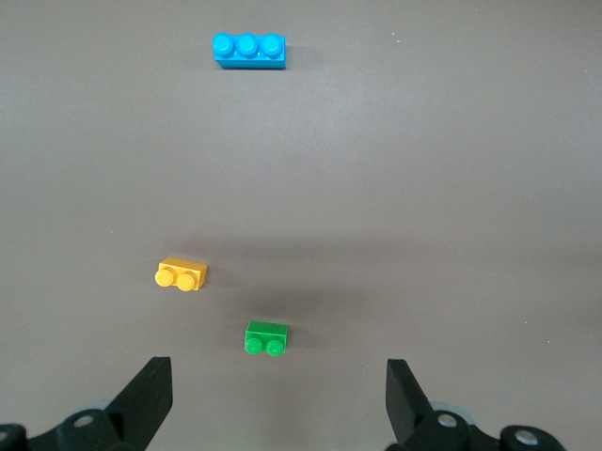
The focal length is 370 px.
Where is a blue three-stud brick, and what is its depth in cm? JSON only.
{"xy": [250, 51], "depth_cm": 46.5}
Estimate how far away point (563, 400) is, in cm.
61.8
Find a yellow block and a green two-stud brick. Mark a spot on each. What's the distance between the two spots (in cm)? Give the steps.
Yellow block: pixel (182, 274), depth ≈ 52.1 cm
Green two-stud brick: pixel (266, 336), depth ≈ 55.0 cm
Offset across the image ≈ 15.3 cm
Depth offset = 55.0 - 52.1 = 2.9 cm
Total distance = sqrt(offset across the image^2 + depth offset^2) = sqrt(15.3^2 + 2.9^2) = 15.6 cm
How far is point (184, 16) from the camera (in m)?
0.508
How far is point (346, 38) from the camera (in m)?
0.513
